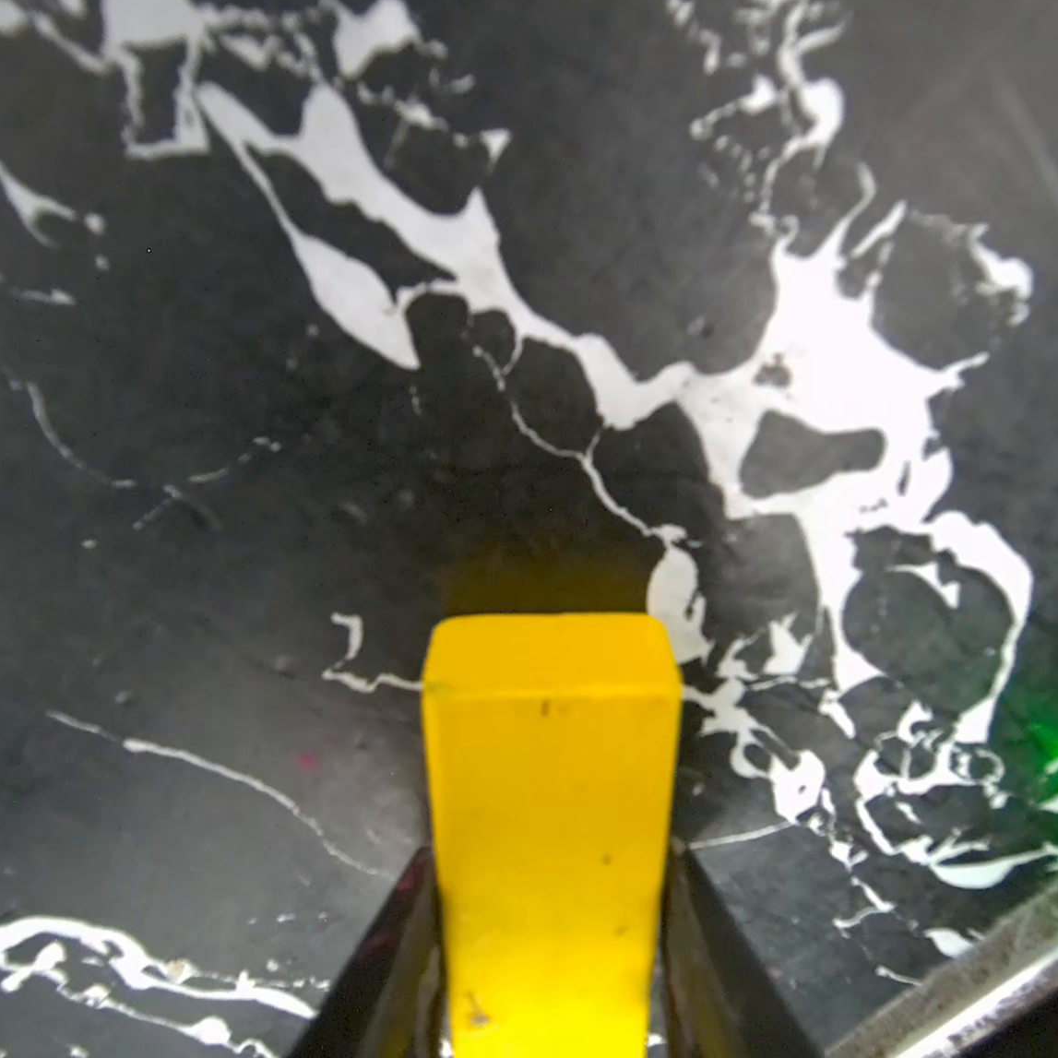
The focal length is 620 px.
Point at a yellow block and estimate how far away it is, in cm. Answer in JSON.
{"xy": [548, 695], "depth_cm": 6.9}
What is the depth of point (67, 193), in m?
0.063
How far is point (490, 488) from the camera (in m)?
0.076
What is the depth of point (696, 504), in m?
0.078
